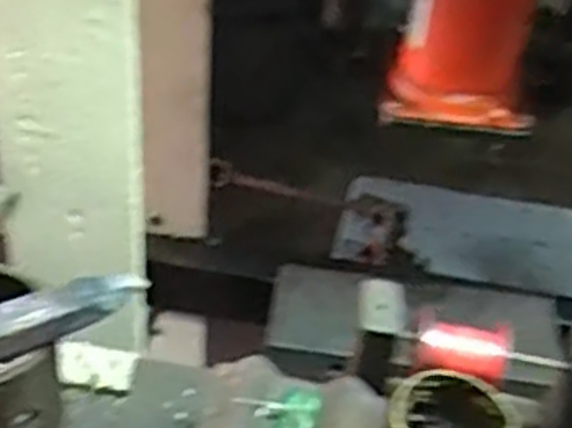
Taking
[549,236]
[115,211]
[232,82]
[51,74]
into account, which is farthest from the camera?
[232,82]

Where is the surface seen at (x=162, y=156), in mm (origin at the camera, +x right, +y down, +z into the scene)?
(-151, -71, 1168)

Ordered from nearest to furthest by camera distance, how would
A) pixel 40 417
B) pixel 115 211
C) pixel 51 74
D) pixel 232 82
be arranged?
pixel 40 417 → pixel 51 74 → pixel 115 211 → pixel 232 82

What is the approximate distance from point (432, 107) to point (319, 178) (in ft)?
4.328

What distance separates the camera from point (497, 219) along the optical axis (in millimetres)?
1620

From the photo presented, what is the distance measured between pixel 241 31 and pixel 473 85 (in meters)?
1.107

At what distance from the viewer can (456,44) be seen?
0.821 m

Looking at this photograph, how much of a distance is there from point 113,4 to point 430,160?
5.442 ft

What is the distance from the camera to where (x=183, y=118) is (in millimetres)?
1144

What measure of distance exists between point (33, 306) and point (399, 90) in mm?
490

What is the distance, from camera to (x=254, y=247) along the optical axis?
214.1cm

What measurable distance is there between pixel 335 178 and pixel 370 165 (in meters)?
0.084

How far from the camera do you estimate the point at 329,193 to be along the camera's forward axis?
86.72 inches

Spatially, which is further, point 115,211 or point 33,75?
point 115,211

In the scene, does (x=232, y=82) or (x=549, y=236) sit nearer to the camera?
(x=549, y=236)

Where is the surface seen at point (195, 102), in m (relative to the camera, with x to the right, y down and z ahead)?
(-0.108, -0.133, 1.136)

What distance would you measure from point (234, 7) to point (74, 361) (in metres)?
1.227

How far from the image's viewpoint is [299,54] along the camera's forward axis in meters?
1.979

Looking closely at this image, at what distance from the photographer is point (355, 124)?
83.33 inches

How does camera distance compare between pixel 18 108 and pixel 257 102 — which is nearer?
pixel 18 108

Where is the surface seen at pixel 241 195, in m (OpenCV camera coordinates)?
(-0.098, -0.041, 2.095)

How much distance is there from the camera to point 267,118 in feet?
6.695

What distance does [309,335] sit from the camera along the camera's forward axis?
1044 millimetres
